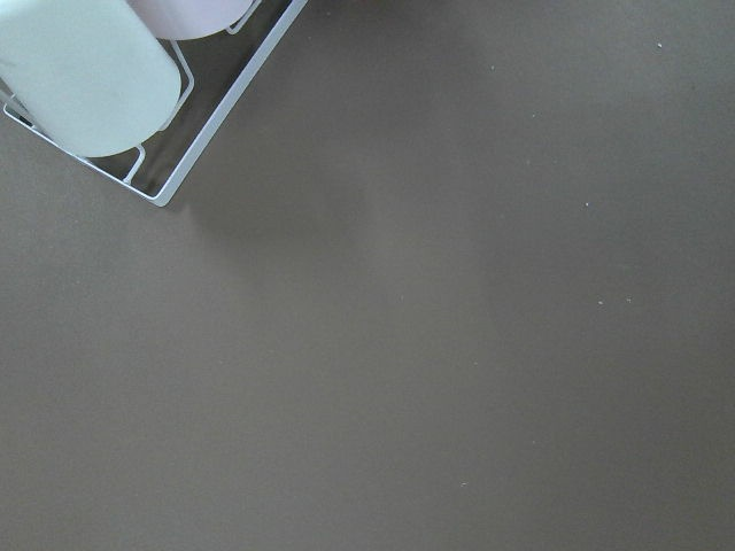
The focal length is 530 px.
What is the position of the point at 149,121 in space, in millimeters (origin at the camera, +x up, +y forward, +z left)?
(81, 275, 112)

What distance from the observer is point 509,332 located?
337 mm

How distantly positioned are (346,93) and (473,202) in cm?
11.9

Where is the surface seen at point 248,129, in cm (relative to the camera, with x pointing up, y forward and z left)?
(10.5, 37.3, 8.3)

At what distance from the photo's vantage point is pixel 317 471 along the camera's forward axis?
323 mm

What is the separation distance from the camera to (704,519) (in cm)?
30.9

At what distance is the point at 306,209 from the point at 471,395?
0.530 ft

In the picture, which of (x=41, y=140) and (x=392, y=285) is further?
(x=41, y=140)

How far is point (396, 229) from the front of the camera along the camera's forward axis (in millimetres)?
354

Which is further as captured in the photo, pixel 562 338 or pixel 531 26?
pixel 531 26

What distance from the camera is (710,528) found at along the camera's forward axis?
0.308 metres

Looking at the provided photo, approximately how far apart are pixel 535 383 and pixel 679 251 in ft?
0.419

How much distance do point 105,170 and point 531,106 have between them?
29.8 cm

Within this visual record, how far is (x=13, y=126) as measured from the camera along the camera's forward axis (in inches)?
15.00

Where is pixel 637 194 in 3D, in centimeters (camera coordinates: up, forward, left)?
(5.6, 35.2, -17.8)

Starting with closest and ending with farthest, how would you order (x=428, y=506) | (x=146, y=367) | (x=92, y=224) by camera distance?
(x=428, y=506) → (x=146, y=367) → (x=92, y=224)

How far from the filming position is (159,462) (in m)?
0.328

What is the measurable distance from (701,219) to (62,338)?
16.63 inches

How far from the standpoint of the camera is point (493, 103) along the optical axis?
370 mm

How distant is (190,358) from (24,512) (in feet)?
0.441

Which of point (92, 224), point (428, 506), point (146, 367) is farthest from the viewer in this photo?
point (92, 224)

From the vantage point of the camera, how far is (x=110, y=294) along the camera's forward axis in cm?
35.2

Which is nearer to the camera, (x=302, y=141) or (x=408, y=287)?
(x=408, y=287)
